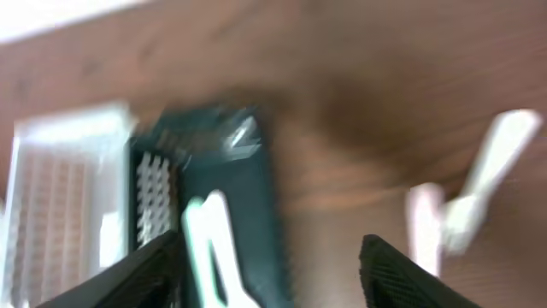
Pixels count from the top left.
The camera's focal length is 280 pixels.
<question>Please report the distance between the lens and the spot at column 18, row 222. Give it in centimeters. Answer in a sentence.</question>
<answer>Looking through the camera, the spot at column 18, row 222 is about 24.9 centimeters away.</answer>
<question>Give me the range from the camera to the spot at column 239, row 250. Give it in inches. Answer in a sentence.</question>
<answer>The spot at column 239, row 250 has a depth from the camera of 11.1 inches.</answer>
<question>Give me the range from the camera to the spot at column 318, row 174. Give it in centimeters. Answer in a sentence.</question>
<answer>The spot at column 318, row 174 lies at roughly 29.5 centimeters from the camera.</answer>
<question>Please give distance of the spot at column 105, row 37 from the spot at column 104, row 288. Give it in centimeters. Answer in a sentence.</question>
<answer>The 3D distance between the spot at column 105, row 37 and the spot at column 104, row 288 comes to 42.5 centimeters.</answer>
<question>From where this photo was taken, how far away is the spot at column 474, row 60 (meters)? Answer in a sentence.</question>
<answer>The spot at column 474, row 60 has a depth from the camera of 0.294 meters.</answer>
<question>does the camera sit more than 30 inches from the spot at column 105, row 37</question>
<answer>Nope</answer>
